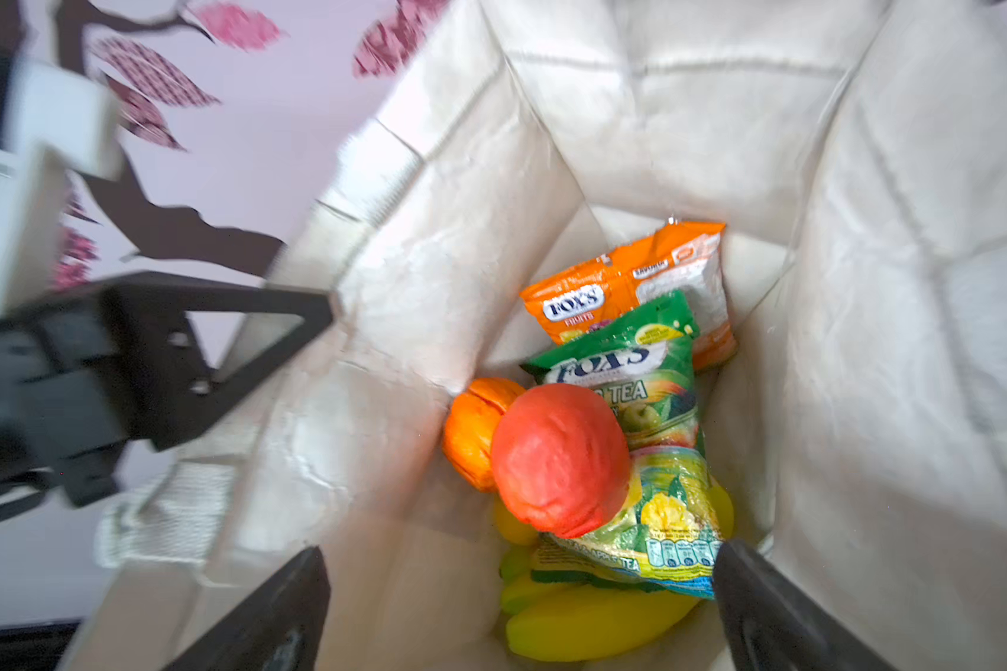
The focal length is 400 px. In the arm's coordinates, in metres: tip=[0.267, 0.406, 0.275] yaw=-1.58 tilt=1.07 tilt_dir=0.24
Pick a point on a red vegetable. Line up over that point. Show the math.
Red vegetable: at (559, 461)
Going straight down, the gripper lands at: (635, 581)
Offset right in the picture ~ -0.015 m
Offset up in the picture ~ 0.046 m
Picture right, in the arm's axes = (cos(yaw), sin(yaw)) = (cos(-1.58), sin(-1.58)) = (-0.009, -1.000)
Picture up, in the arm's axes = (-sin(yaw), cos(yaw)) = (1.000, -0.009)
Move = offset right * picture right + offset up * picture up = -0.015 * (-0.009, -1.000) + 0.046 * (1.000, -0.009) = (0.046, 0.015) m
Goal = tip + move = (0.267, 0.406) + (0.046, 0.015) = (0.313, 0.421) m
Distance to move = sqrt(0.046**2 + 0.015**2) = 0.048 m
Lined up before the move (within 0.02 m)? 0.048 >= 0.02, so no
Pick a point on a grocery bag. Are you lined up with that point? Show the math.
Grocery bag: at (891, 307)
Going straight down, the gripper lands at: (635, 581)
Offset right in the picture ~ 0.104 m
Offset up in the picture ~ 0.059 m
Picture right, in the arm's axes = (cos(yaw), sin(yaw)) = (cos(-1.58), sin(-1.58)) = (-0.009, -1.000)
Picture up, in the arm's axes = (-sin(yaw), cos(yaw)) = (1.000, -0.009)
Move = offset right * picture right + offset up * picture up = 0.104 * (-0.009, -1.000) + 0.059 * (1.000, -0.009) = (0.058, -0.105) m
Goal = tip + move = (0.267, 0.406) + (0.058, -0.105) = (0.325, 0.301) m
Distance to move = sqrt(0.058**2 + (-0.105)**2) = 0.120 m
Lined up (within 0.02 m)? 0.120 >= 0.02, so no
